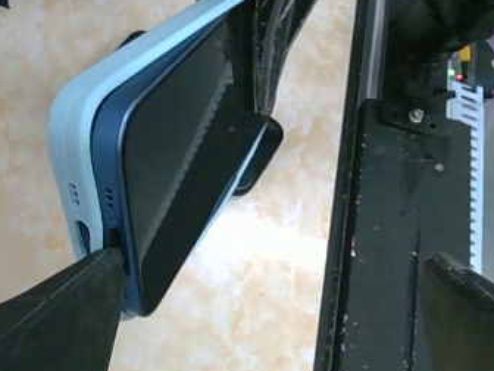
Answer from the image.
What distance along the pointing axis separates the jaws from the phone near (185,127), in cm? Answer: 4.2 cm more.
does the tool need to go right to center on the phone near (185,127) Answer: no
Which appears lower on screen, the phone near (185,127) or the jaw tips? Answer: The jaw tips are lower in the picture.
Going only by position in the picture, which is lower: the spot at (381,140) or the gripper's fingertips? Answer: In the picture, the gripper's fingertips appear lower than the spot at (381,140).
